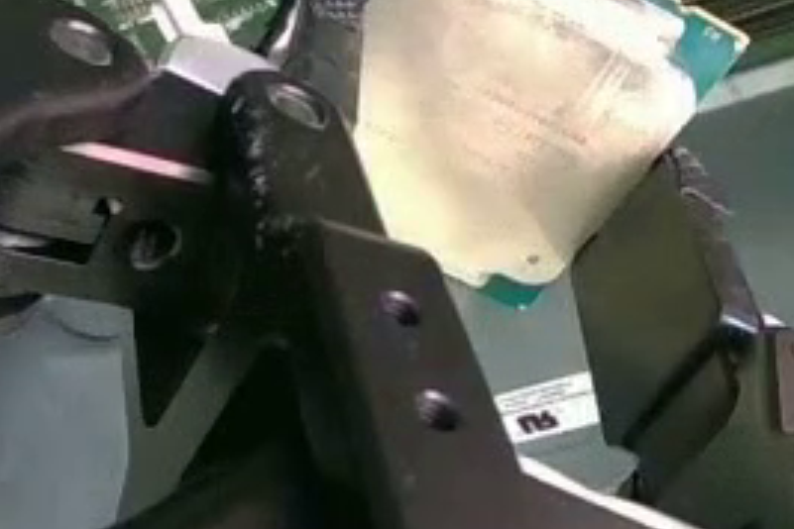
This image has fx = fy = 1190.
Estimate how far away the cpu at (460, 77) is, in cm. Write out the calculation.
Real size ≈ 4.1 cm
Edges: (361, 21), (638, 177)
Size in pixels = sqrt((638 - 361)^2 + (177 - 21)^2) = 318 px
Distance = focal length * real size / size in pixels = 1190 * 4.1 / 318 = 15.3 cm
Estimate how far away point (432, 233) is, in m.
0.157
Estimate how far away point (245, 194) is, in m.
0.102
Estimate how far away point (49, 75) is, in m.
0.098
